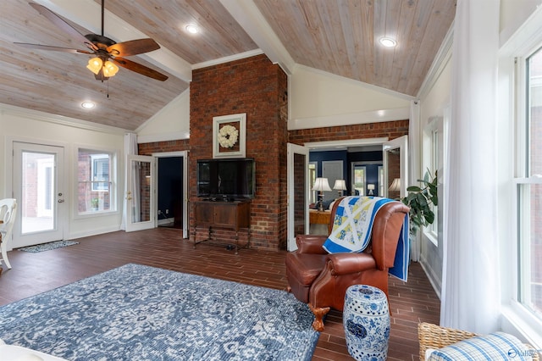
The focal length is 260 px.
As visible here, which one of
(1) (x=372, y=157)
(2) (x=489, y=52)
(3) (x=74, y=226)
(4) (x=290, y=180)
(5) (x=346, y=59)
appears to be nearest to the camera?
(2) (x=489, y=52)

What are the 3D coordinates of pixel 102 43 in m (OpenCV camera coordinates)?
(-1.73, -1.40, 2.61)

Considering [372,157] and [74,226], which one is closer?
[74,226]

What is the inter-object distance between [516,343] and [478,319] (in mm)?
342

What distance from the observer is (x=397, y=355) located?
1812mm

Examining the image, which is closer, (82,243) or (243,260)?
(243,260)

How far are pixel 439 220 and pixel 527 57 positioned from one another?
197cm

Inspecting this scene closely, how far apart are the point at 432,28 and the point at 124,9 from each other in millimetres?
3659

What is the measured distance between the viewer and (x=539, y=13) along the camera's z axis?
119 centimetres

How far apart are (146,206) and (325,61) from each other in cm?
549

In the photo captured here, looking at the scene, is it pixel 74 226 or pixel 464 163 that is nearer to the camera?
pixel 464 163

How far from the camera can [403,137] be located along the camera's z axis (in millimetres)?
3768

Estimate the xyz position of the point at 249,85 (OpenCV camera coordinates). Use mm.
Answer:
(-397, -1752, 4695)

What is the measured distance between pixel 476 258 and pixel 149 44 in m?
3.22

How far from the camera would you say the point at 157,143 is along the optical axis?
653 cm

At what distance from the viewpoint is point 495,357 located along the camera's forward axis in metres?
1.08

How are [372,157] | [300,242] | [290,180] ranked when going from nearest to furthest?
1. [300,242]
2. [290,180]
3. [372,157]

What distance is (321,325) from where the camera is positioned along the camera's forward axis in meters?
2.08

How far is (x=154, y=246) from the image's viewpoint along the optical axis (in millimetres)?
4879

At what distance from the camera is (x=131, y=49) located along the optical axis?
8.71 ft

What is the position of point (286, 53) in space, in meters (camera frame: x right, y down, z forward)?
(0.27, -2.16, 4.35)

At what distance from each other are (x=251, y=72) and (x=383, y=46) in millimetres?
2458

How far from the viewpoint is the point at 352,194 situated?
8.65 metres
